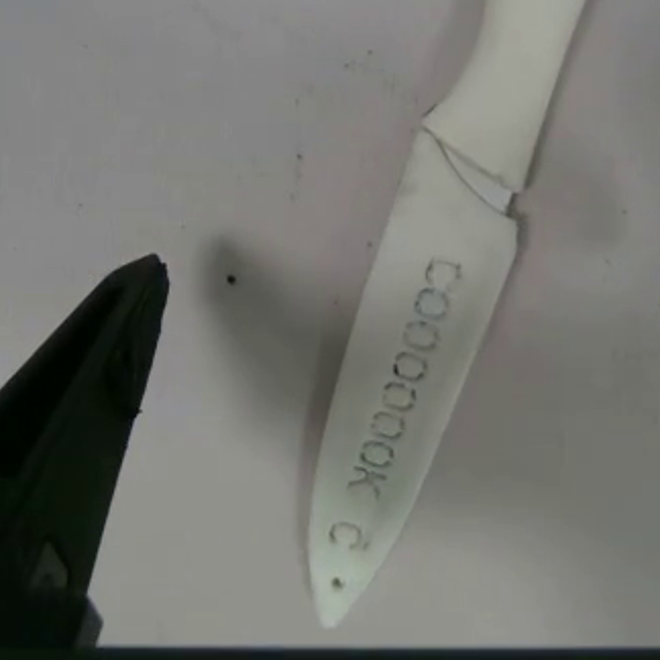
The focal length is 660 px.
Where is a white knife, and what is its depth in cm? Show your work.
Location: (447, 251)
Edges: (381, 246), (500, 286)
Apparent span = √((500 − 381)² + (286 − 246)²) = 126 px
Real span ≈ 2.5 cm
Distance = focal length × real span / apparent span = 660 × 2.5 / 126 = 13.1 cm
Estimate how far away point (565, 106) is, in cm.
12.6
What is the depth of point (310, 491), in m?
0.144
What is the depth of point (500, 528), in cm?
14.4
